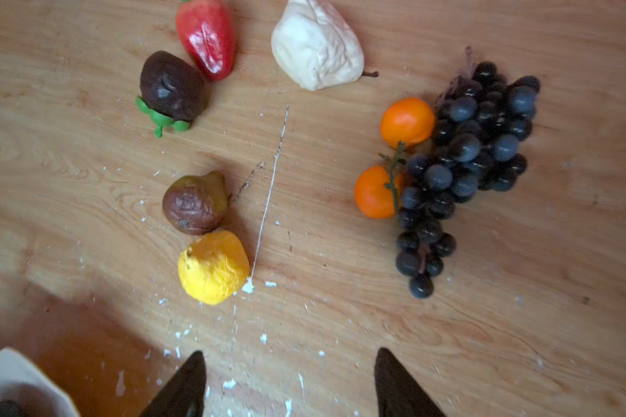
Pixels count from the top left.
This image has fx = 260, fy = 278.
Is the yellow lemon left or right of the gripper, and by how much? No need to be exact. -> Left: 6 centimetres
What's the approach distance from the fingertips to the yellow lemon? No need to be exact. -> 10 centimetres
